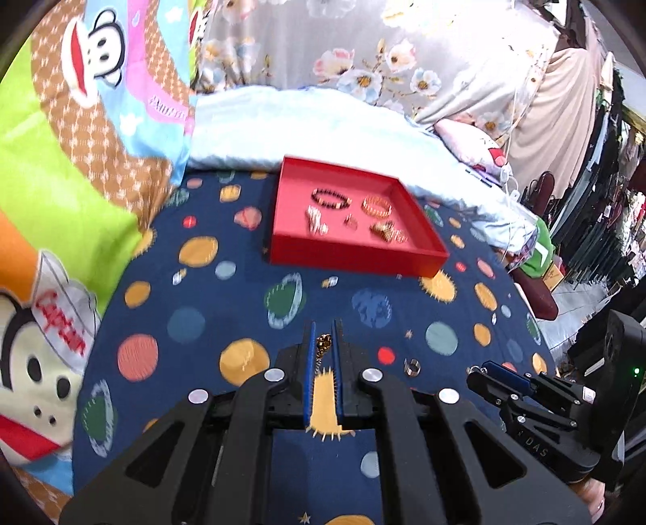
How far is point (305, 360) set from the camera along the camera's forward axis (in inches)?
3.36

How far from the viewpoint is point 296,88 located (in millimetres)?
986

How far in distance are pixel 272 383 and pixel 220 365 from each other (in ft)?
0.514

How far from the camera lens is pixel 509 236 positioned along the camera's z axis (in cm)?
63.8

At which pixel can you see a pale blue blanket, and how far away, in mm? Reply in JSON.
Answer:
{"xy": [323, 120], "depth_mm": 749}

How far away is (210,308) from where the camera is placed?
0.773 feet

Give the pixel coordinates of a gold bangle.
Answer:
(377, 206)

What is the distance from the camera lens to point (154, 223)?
12.00 inches

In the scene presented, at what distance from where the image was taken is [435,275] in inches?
13.52

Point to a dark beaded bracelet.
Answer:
[330,198]

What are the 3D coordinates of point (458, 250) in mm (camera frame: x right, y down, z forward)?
(263, -22, 434)

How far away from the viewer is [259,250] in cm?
31.1

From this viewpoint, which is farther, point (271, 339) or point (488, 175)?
point (488, 175)

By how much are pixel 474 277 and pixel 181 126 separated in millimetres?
639

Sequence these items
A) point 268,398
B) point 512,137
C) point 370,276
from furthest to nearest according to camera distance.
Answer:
point 512,137
point 370,276
point 268,398

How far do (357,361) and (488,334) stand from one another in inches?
12.56

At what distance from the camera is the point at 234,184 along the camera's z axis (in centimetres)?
41.3

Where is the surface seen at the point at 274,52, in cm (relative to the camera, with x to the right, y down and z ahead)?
(-21.9, -94.7, 80.7)

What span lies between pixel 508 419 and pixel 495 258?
0.455m

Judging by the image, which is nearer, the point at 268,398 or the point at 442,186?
the point at 268,398
